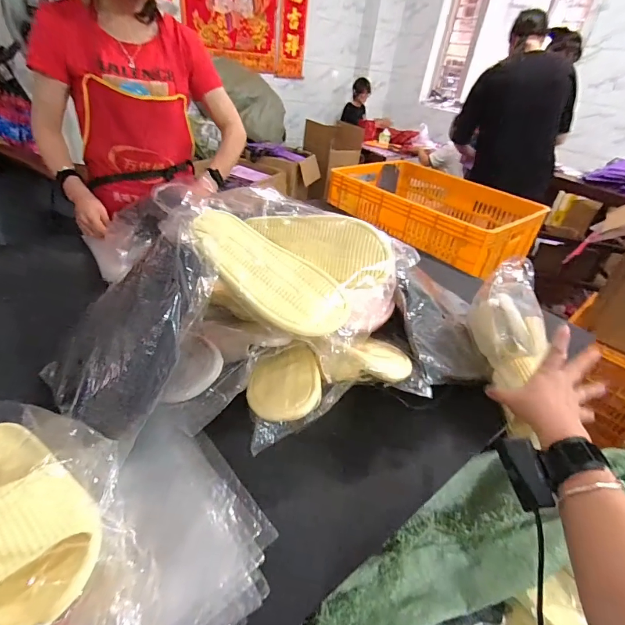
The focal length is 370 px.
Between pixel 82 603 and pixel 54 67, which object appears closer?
pixel 82 603

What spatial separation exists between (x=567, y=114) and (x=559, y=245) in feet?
2.987

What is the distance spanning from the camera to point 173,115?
93.6cm

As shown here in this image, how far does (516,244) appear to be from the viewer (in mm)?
1222

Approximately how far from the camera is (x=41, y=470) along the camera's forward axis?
0.366 m

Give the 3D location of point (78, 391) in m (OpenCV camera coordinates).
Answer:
(-0.304, 0.103, 0.477)

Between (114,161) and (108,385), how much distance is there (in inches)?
28.45

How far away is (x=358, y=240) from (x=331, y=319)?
13.5cm

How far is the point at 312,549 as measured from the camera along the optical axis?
46.2cm

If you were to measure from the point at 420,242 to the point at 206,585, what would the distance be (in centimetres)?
104.8

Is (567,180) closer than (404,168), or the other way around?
(404,168)

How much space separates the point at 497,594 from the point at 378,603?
20.8cm

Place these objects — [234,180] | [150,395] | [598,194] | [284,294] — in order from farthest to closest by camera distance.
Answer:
[234,180] → [598,194] → [284,294] → [150,395]

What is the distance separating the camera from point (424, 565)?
0.629 meters

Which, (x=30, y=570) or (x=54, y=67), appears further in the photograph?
(x=54, y=67)

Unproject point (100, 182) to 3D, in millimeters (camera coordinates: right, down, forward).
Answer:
(-558, -341, 967)

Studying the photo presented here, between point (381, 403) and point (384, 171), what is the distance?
135.0 cm

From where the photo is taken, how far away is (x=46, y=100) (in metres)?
0.833

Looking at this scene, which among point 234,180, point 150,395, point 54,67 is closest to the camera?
point 150,395

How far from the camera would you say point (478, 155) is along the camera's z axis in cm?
203.7

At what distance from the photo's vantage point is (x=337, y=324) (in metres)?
0.488

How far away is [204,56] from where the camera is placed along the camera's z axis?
3.289ft

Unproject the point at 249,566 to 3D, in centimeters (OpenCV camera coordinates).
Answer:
(-6.5, 26.4, 38.2)
